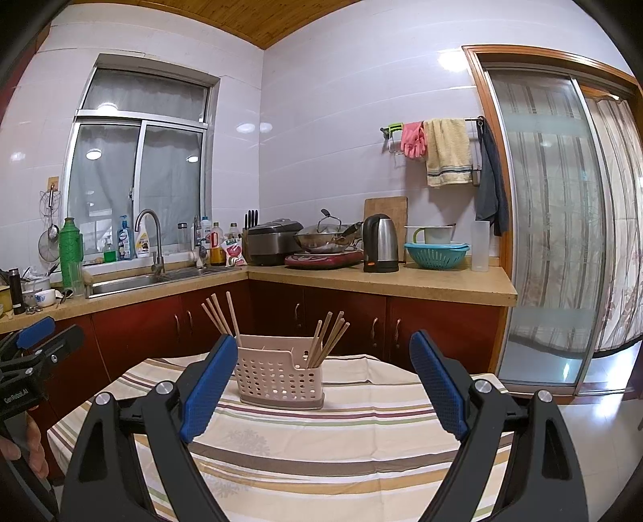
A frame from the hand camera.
What's the distance to the surface at (x=249, y=336) from the camera position in m? Digits only.
Answer: 0.500
what is distance of the surface at (x=332, y=283) to the camera
Answer in m. Digits only.
Answer: 0.894
How far does the surface at (x=377, y=317) lie from the point of view of this shot in m? Digits only.
Answer: 0.808
Please tell me the depth of the surface at (x=498, y=421) as seen from the camera. Answer in m. Digits only.
Answer: 0.055
